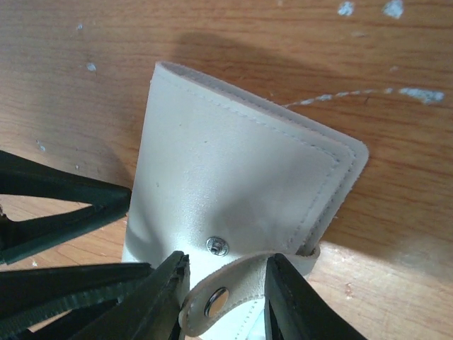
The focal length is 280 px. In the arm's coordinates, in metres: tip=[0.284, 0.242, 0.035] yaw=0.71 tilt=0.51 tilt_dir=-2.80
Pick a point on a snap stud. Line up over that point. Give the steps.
Snap stud: pixel (217, 245)
Going straight down, the gripper lands at: (230, 263)
Error right in the picture ≈ -0.007 m
Error up in the picture ≈ 0.003 m
Picture right, in the arm's axes = (cos(yaw), sin(yaw)) = (cos(0.71), sin(0.71)) = (0.758, 0.652)
Picture up, in the arm's axes = (-sin(yaw), cos(yaw)) = (-0.652, 0.758)
Move = error right * picture right + error up * picture up = -0.007 * (0.758, 0.652) + 0.003 * (-0.652, 0.758) = (-0.007, -0.002) m
New position = tip + move = (0.284, 0.242) + (-0.007, -0.002) = (0.277, 0.240) m
Length of the move = sqrt((-0.007)^2 + (-0.002)^2) = 0.007 m
Lined up already (within 0.02 m)? 0.007 < 0.02, so yes
